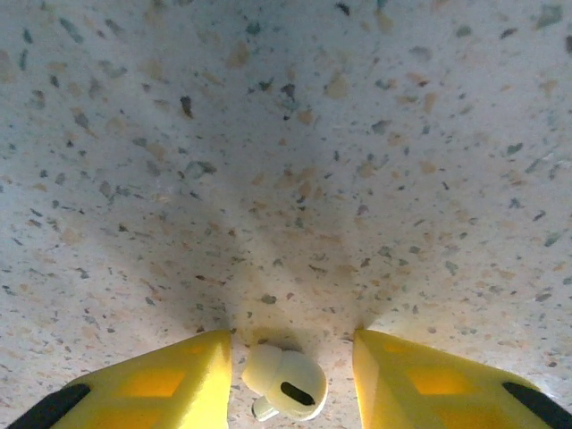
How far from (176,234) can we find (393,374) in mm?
52

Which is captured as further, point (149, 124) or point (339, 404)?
point (339, 404)

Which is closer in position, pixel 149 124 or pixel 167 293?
pixel 149 124

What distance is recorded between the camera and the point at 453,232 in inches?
2.76

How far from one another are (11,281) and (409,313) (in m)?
0.100

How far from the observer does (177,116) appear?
61 millimetres

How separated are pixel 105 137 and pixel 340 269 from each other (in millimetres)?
54

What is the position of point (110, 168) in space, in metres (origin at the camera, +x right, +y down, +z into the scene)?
(-0.034, -0.010, 0.068)

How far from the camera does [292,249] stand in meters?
0.076

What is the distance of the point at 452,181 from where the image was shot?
0.209 feet

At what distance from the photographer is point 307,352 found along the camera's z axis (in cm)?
9.6

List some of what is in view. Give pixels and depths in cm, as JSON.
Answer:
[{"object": "white earbud", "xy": [288, 384], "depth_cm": 8.5}]

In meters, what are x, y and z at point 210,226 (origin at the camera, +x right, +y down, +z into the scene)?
(-0.016, 0.002, 0.074)

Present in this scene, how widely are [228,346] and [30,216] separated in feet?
0.177

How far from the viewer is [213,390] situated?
0.240ft

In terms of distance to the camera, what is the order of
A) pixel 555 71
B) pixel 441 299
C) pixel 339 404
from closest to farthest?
1. pixel 555 71
2. pixel 441 299
3. pixel 339 404

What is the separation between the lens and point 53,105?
0.061m

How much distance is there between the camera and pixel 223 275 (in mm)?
82
